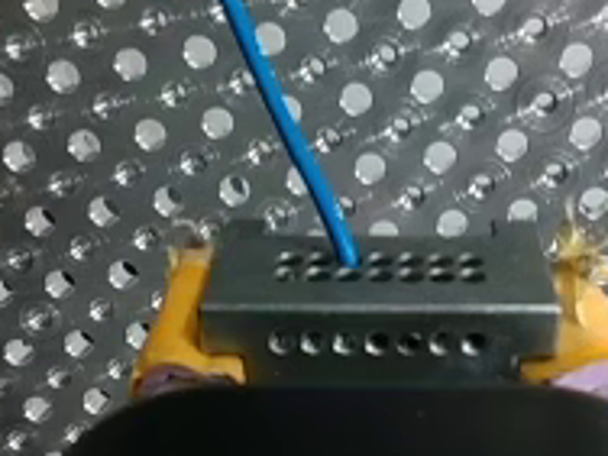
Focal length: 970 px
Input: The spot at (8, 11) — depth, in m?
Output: Estimated at 0.275 metres.
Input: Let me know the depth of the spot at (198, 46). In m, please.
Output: Its depth is about 0.268 metres.
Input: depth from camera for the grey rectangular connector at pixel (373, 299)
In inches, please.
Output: Estimated at 4.8 inches.
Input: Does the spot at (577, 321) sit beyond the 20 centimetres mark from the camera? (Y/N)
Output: N
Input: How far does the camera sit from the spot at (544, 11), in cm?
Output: Roughly 25.0 centimetres.
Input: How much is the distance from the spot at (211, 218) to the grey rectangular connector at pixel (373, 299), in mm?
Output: Close to 168 millimetres.
